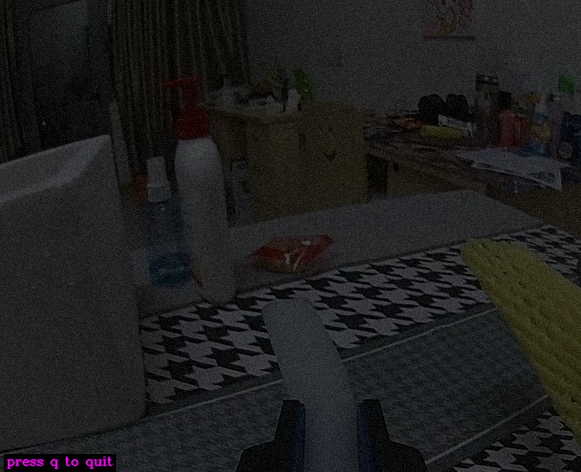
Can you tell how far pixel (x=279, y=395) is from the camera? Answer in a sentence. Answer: Pixel (x=279, y=395) appears at a camera distance of 0.26 m.
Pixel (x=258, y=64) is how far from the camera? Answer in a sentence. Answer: From where the picture was taken, pixel (x=258, y=64) is about 3.38 m away.
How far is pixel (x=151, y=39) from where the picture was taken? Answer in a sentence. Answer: From the lens, pixel (x=151, y=39) is about 3.24 m away.
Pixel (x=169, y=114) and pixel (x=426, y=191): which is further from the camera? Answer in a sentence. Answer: As for pixel (x=169, y=114) and pixel (x=426, y=191), the farther away is pixel (x=169, y=114).
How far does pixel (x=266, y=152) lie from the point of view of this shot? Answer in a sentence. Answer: From where the picture was taken, pixel (x=266, y=152) is about 1.92 m away.
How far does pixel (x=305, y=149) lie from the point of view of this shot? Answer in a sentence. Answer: The depth of pixel (x=305, y=149) is 1.47 m.
